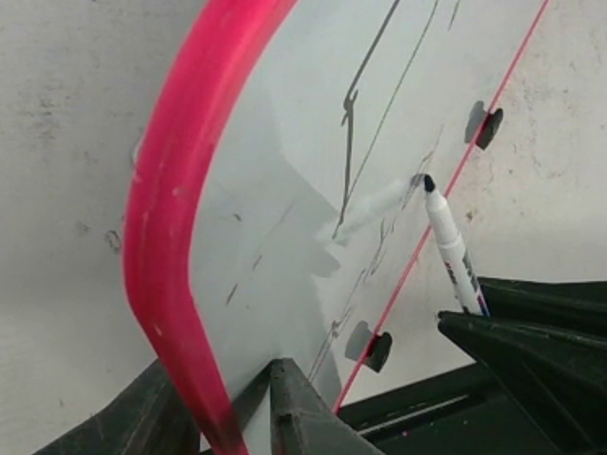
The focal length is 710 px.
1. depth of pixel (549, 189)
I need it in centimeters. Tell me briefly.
Pixel (549, 189) has a depth from the camera of 51.6cm.
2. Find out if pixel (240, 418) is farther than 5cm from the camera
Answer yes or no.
Yes
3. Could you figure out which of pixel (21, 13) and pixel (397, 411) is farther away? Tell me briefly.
For pixel (21, 13) versus pixel (397, 411), the deeper object is pixel (397, 411).
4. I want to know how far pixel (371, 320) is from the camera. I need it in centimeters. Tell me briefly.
Measured from the camera, pixel (371, 320) is 39.9cm away.
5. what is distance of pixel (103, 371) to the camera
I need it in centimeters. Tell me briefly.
The depth at pixel (103, 371) is 30.5cm.
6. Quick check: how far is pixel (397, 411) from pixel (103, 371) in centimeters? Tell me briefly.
distance from pixel (397, 411) to pixel (103, 371) is roughly 19.8cm
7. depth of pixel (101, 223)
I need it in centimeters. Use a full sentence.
From where the picture was taken, pixel (101, 223) is about 30.4cm away.
